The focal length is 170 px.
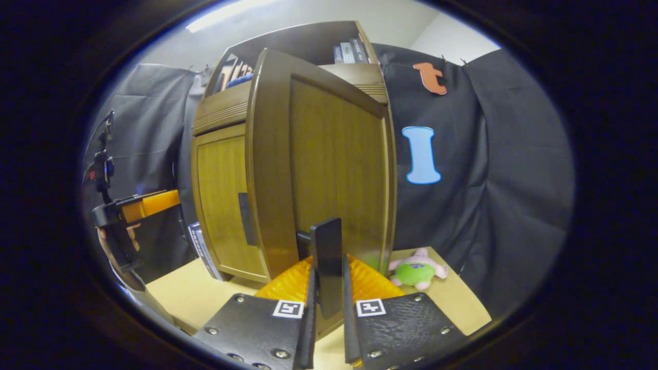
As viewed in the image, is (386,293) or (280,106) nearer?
(386,293)

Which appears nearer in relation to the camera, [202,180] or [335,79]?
[335,79]

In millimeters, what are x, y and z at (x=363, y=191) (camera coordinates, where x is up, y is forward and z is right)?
(-5, 270, 57)

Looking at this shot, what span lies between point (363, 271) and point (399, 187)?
2.215 ft

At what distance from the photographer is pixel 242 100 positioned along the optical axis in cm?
32.5

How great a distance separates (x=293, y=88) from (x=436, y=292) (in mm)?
706

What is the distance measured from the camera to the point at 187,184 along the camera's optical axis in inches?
23.96

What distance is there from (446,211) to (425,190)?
0.665ft

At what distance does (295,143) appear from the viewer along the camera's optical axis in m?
0.163

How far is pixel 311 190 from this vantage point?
0.183 meters

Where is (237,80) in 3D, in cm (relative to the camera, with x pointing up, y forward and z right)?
(37.5, 33.8, -28.2)

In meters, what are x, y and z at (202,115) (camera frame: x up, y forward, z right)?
(0.249, 0.336, -0.381)

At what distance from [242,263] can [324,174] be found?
436 millimetres

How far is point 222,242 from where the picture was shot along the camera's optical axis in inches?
15.77

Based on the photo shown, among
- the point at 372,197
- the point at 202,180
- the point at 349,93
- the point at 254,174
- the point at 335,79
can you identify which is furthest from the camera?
the point at 202,180

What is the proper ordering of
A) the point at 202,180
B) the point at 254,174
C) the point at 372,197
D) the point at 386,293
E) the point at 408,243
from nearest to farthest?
the point at 386,293 < the point at 254,174 < the point at 372,197 < the point at 202,180 < the point at 408,243

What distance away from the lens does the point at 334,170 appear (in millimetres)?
212

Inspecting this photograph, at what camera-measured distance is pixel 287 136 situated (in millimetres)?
151

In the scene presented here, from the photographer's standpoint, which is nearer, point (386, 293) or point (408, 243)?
point (386, 293)

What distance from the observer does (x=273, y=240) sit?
0.147 meters

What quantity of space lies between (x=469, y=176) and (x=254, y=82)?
3.240ft

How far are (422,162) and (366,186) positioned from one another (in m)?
0.570

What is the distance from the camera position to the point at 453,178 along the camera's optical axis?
67.0 centimetres
